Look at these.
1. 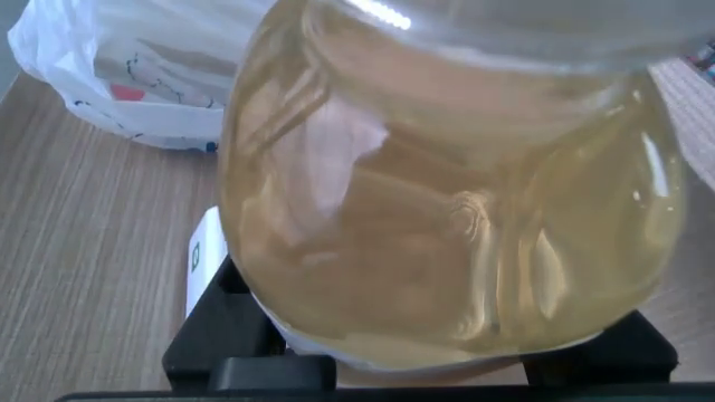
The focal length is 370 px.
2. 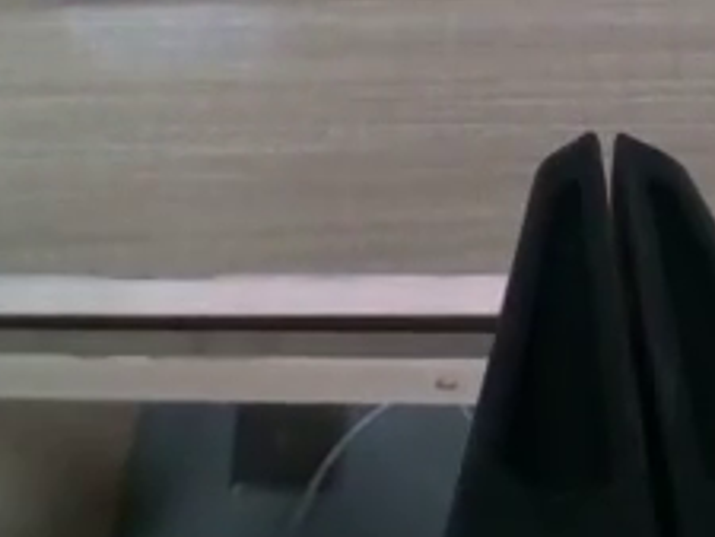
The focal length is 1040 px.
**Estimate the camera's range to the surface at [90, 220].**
Approx. 15.7 inches

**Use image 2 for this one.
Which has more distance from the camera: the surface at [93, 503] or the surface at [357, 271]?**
The surface at [93, 503]

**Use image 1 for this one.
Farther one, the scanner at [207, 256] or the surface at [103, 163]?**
The surface at [103, 163]

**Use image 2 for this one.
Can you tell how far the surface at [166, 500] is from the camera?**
Approx. 42.1 inches

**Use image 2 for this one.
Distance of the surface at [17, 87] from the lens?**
Approx. 17.4 inches

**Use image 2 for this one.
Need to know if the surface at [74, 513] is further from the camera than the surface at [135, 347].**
Yes

